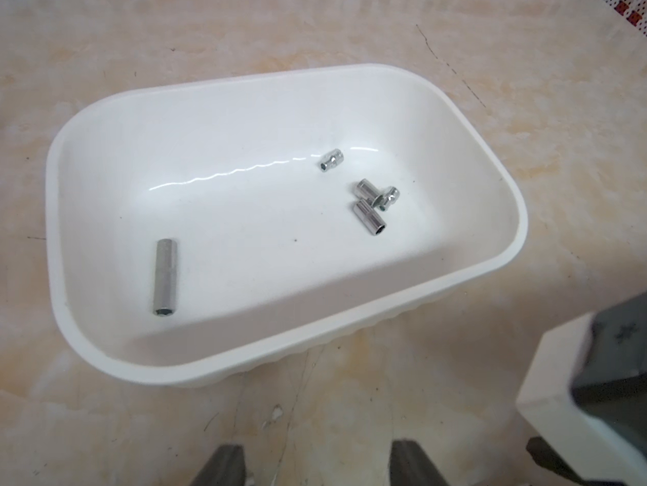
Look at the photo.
By my estimate, the worktop @ (31, 441) is 16.9cm from the camera.
The direct distance between the white box @ (515, 225) and the worktop @ (31, 441) works out to 27.4cm.
The maximum extent of the white box @ (515, 225) is roughly 24.5cm.
